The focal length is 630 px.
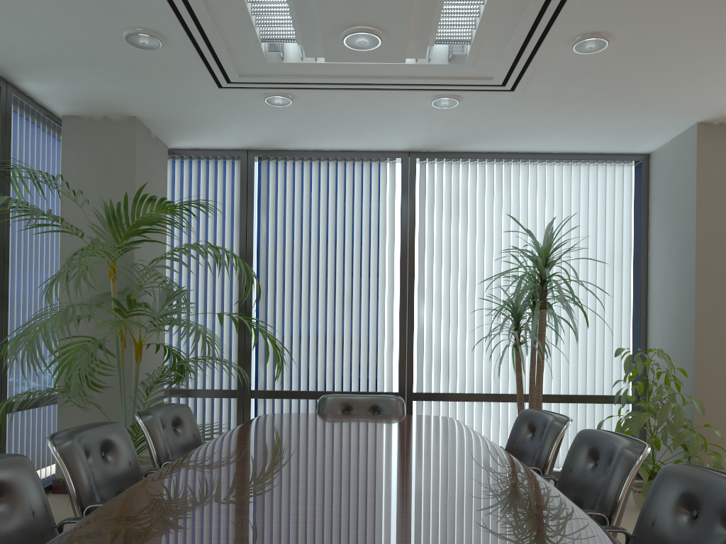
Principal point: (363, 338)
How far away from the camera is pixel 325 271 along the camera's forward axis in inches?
237

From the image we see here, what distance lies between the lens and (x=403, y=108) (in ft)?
15.7

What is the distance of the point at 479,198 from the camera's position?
5967 mm

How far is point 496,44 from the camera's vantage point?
3.74 meters

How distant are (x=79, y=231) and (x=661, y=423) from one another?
4.22 m

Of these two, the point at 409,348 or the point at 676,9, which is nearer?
the point at 676,9

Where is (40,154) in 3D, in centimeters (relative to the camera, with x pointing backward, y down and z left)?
(-498, -147, 257)

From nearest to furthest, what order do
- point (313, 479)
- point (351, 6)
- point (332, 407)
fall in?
point (313, 479), point (351, 6), point (332, 407)

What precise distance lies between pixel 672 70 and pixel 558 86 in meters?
0.71

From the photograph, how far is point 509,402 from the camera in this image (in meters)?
5.97

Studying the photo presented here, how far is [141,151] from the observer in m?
5.15

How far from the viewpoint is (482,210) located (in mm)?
5947

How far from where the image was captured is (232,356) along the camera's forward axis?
5.98m

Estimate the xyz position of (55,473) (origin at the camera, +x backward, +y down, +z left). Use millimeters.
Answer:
(-5324, 1151, 2617)

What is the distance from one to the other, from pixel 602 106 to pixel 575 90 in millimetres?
424

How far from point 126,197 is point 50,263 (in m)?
1.85

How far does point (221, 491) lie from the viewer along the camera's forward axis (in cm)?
208

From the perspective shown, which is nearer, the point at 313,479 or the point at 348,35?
the point at 313,479

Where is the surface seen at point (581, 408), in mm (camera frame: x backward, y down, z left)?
(-5942, 665, -2072)

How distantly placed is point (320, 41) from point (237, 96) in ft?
4.19

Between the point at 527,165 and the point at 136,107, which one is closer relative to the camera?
the point at 136,107

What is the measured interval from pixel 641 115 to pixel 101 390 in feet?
15.7

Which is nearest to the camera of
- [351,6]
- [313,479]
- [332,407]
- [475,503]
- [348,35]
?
[475,503]
